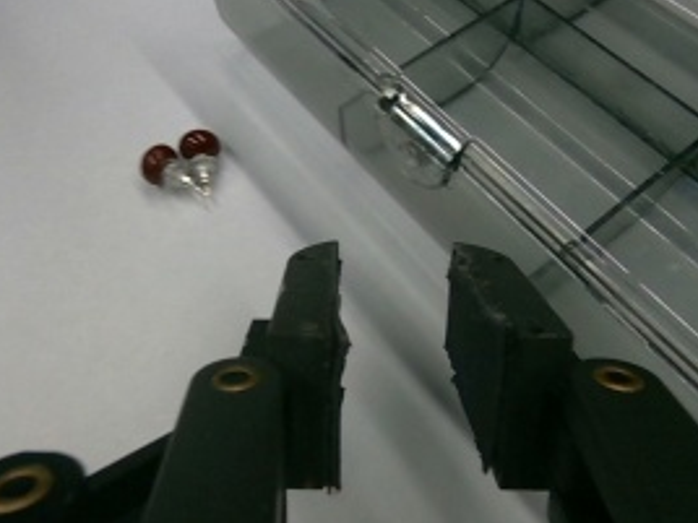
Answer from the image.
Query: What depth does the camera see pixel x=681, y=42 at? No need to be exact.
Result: 0.17 metres.
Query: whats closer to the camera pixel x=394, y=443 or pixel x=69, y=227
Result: Pixel x=394, y=443.
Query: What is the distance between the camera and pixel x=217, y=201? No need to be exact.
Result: 0.15 metres.
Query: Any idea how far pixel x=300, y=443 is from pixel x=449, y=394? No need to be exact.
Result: 0.06 metres.
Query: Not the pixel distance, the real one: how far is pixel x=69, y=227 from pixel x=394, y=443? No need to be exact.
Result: 0.10 metres.
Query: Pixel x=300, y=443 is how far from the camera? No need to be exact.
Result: 0.07 metres.
